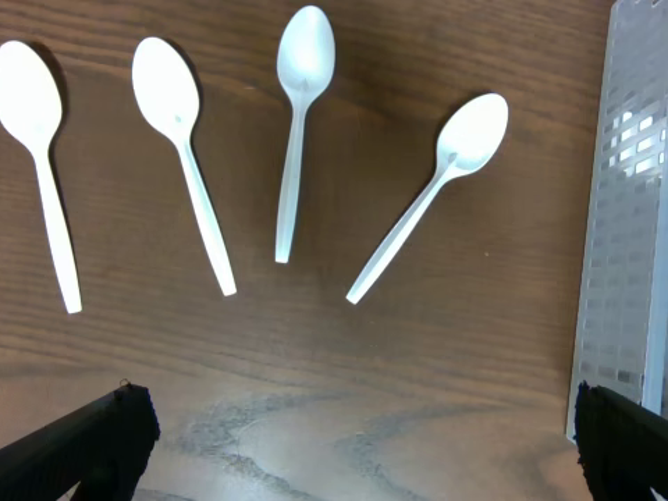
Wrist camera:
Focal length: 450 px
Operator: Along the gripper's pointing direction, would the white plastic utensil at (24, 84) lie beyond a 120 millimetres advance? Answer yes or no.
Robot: Yes.
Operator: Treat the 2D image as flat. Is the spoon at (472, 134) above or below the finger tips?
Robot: In the 2D image, the spoon at (472, 134) is above the finger tips.
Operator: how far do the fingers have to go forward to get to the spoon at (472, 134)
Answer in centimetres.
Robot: 24 centimetres more.
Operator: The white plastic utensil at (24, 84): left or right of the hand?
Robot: Left for the white plastic utensil at (24, 84).
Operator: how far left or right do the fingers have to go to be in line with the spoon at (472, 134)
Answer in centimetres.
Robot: Estimate: 8 centimetres to the right.
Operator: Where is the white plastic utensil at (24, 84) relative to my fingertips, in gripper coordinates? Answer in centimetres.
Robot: You'd move 21 centimetres to the left, 4 centimetres up and 22 centimetres forward.
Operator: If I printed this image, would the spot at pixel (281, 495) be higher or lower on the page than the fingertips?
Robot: The spot at pixel (281, 495) is lower in the image.
